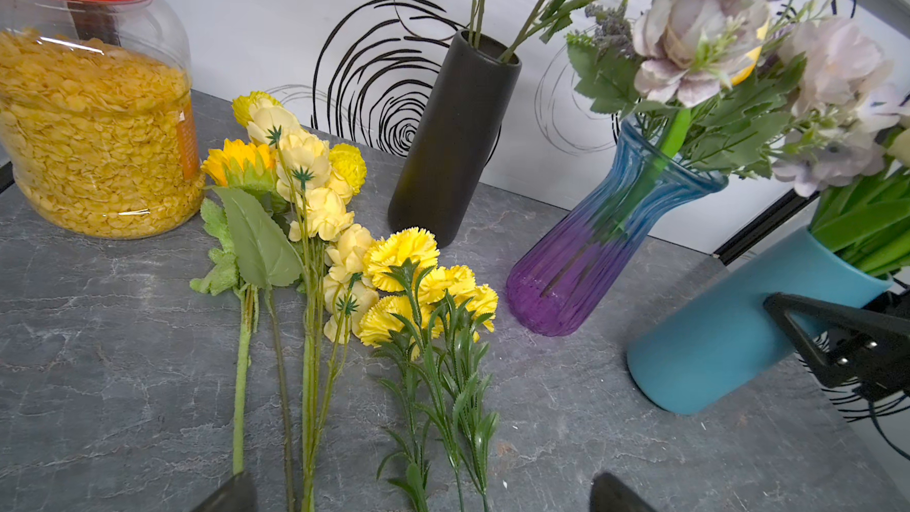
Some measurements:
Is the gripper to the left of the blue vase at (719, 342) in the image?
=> Yes.
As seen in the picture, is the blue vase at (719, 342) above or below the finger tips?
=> In the picture, the blue vase at (719, 342) is above the finger tips.
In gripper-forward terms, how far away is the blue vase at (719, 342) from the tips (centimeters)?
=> Still 22.9cm.
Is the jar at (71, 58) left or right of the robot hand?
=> Left, that's it.
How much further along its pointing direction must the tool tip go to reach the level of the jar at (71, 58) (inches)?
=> Approx. 8.2in.
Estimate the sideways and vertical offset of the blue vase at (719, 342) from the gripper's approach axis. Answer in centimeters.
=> Shift 30.3cm to the right and 11.7cm down.
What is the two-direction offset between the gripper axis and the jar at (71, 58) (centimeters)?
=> Shift 23.6cm to the left and 11.3cm up.
